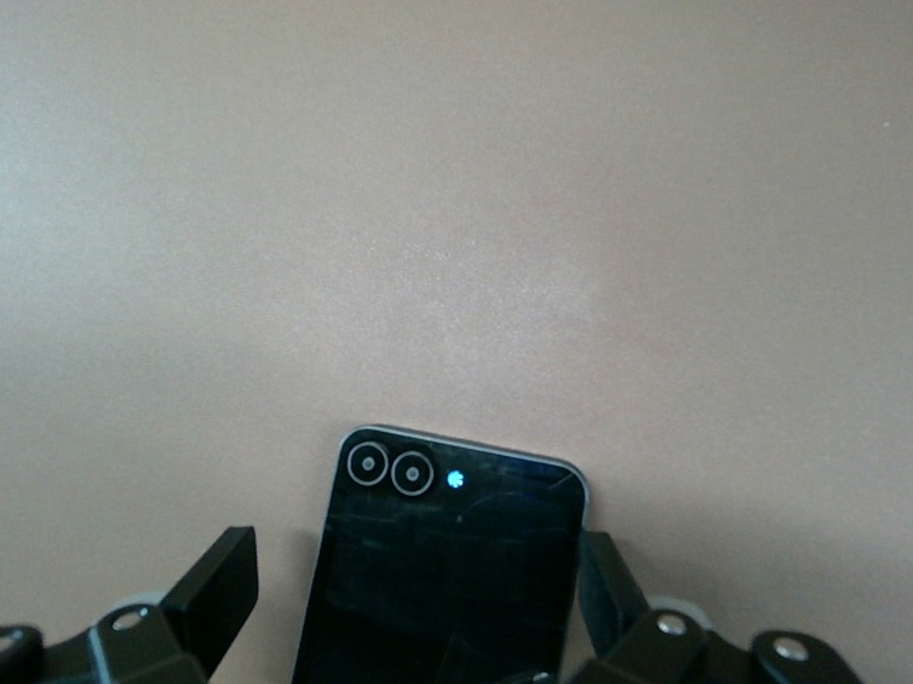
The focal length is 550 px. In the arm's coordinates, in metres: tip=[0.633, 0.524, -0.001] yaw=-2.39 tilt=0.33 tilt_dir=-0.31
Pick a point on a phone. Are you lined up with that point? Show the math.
Phone: at (445, 573)
Going straight down, the gripper lands at: (423, 544)
Offset right in the picture ≈ 0.007 m
Offset up in the picture ≈ -0.008 m
Picture right, in the arm's axes = (cos(yaw), sin(yaw)) = (cos(-2.39), sin(-2.39)) = (-0.731, -0.683)
Picture up, in the arm's axes = (-sin(yaw), cos(yaw)) = (0.683, -0.731)
Move = offset right × picture right + offset up × picture up = 0.007 × (-0.731, -0.683) + (-0.008) × (0.683, -0.731) = (-0.011, 0.001) m
Target = tip + move = (0.633, 0.524) + (-0.011, 0.001) = (0.622, 0.525) m
Distance to move = √((-0.011)² + 0.001²) = 0.011 m
Lined up (within 0.02 m)? 0.011 < 0.02, so yes
